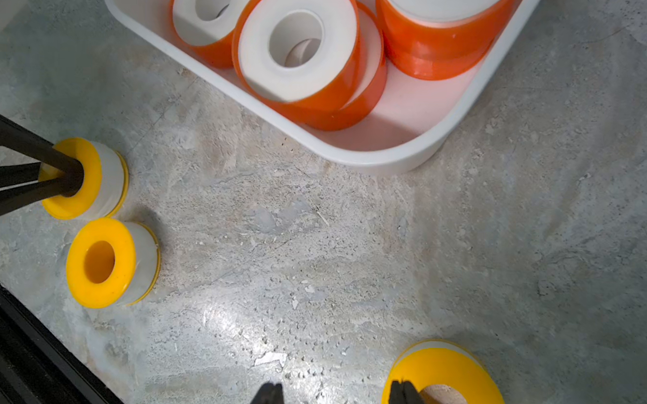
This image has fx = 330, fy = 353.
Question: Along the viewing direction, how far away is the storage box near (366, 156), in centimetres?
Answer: Looks like 13.9 centimeters.

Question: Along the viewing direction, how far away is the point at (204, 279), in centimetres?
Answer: Looks like 22.4 centimeters.

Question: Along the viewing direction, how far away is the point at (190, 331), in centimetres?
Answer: Looks like 22.0 centimeters.

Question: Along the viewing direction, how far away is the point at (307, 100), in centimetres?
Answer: Looks like 17.0 centimeters.

